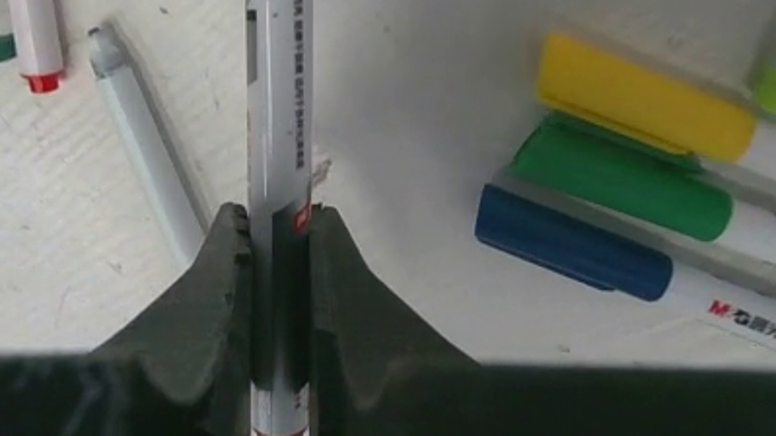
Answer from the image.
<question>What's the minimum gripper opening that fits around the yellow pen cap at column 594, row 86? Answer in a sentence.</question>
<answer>The width of the yellow pen cap at column 594, row 86 is 1.2cm.</answer>
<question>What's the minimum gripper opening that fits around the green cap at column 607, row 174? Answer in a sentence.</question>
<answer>The width of the green cap at column 607, row 174 is 1.2cm.</answer>
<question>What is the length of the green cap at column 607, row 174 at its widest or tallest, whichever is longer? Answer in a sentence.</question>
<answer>The physical length of the green cap at column 607, row 174 comes to roughly 4.1cm.</answer>
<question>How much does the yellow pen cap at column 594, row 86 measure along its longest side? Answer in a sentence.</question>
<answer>Lengthwise, the yellow pen cap at column 594, row 86 comes in at around 4.1cm.</answer>
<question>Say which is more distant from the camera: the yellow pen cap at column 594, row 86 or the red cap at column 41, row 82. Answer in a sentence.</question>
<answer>Of the yellow pen cap at column 594, row 86 and the red cap at column 41, row 82, the one with the larger depth is the red cap.</answer>
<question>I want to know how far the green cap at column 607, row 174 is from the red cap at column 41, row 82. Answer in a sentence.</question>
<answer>The real-world distance between the green cap at column 607, row 174 and the red cap at column 41, row 82 is approximately 12.5cm.</answer>
